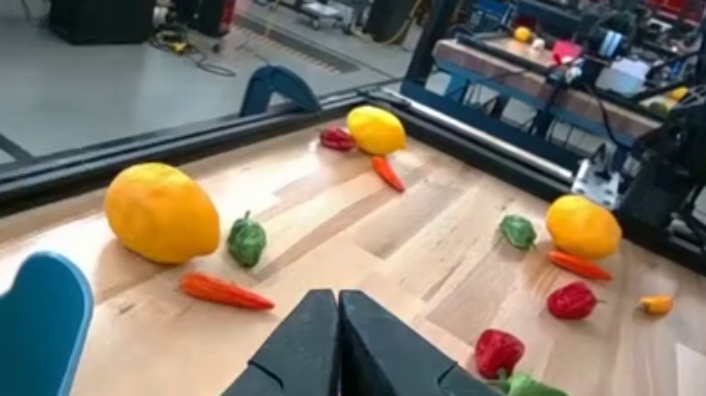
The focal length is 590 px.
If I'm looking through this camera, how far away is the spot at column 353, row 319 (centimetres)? 8.9
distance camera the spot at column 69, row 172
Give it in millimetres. 381
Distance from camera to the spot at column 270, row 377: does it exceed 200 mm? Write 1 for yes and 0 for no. 0
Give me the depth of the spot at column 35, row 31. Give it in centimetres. 336.3
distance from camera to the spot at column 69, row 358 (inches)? 6.6
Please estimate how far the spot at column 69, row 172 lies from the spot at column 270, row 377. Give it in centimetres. 36.5
